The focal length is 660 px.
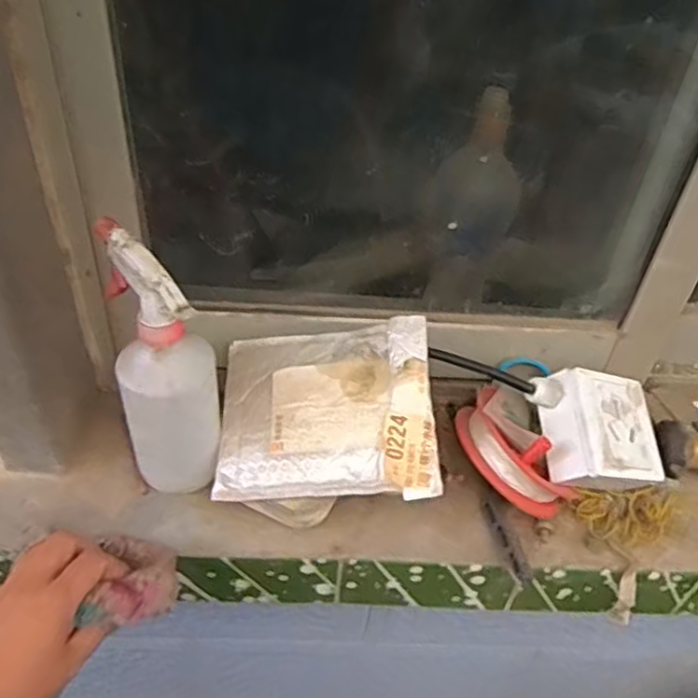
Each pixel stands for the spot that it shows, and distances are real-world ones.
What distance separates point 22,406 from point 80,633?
6.84 inches

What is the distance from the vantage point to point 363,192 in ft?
1.68

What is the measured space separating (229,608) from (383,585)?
23.1cm

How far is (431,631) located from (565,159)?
51.7cm

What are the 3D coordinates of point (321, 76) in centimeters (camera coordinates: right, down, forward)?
(-1.9, -19.2, 46.3)

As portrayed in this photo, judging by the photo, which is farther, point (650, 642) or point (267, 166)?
point (650, 642)

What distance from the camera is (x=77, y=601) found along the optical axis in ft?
1.39

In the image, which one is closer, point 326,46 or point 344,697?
point 326,46

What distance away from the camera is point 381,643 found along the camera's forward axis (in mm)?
746

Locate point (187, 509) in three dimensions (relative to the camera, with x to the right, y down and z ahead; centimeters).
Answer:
(-13.0, 12.9, 52.7)

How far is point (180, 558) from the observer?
504mm

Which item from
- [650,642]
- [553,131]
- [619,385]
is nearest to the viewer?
[553,131]

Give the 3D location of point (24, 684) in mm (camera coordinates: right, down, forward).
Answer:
(-193, 200, 392)

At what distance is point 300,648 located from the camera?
0.76m

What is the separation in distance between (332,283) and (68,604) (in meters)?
0.37

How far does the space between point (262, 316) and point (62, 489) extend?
0.21 m

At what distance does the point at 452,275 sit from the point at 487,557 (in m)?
0.28

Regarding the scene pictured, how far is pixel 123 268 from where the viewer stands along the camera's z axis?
439 mm

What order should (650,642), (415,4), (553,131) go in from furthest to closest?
1. (650,642)
2. (553,131)
3. (415,4)

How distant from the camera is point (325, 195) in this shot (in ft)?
1.68

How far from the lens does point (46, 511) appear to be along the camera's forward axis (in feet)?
1.69

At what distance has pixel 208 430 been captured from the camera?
19.86 inches
